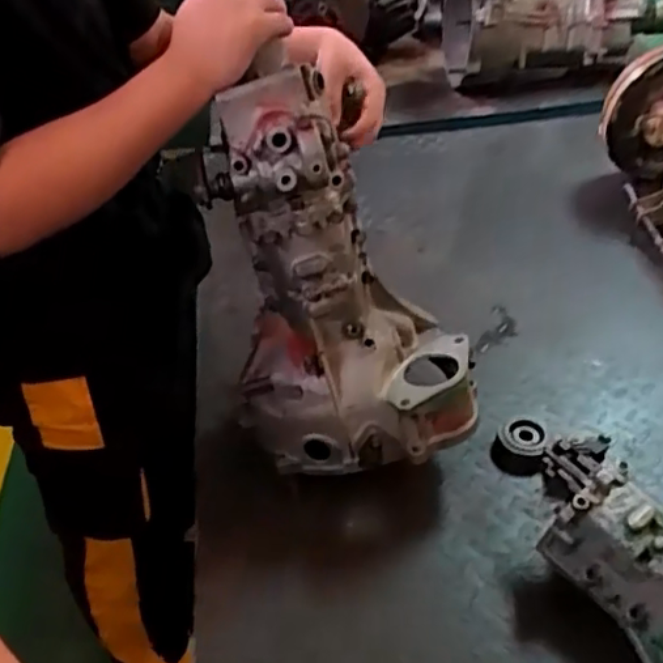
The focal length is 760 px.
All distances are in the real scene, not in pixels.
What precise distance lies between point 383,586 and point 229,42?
592mm

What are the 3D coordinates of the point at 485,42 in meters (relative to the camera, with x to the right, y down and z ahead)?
(0.306, -0.573, 1.568)

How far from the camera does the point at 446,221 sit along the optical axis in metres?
1.330

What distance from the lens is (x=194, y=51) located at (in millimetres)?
823

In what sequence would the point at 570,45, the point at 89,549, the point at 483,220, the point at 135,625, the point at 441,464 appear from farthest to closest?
the point at 570,45
the point at 483,220
the point at 135,625
the point at 89,549
the point at 441,464

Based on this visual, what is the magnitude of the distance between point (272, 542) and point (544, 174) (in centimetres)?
90.8

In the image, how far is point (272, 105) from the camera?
728 mm

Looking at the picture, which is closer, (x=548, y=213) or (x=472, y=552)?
(x=472, y=552)

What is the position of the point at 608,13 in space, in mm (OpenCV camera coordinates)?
(576, -660, 1660)

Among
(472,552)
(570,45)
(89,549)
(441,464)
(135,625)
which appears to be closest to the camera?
(472,552)

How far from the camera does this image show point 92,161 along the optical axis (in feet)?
2.136

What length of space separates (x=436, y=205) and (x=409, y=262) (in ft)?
0.385

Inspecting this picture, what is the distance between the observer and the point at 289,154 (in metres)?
0.708

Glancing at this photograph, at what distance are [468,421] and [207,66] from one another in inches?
19.13

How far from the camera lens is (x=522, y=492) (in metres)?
0.914

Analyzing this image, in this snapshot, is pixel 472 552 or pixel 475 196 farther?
pixel 475 196

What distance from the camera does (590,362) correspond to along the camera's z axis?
3.461 ft

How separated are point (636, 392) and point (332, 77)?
22.34 inches

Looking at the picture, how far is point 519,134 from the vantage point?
60.99 inches

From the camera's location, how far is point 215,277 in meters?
1.257

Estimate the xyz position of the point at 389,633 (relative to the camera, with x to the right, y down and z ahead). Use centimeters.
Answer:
(6.0, 31.6, 77.8)

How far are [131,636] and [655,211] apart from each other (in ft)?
3.630
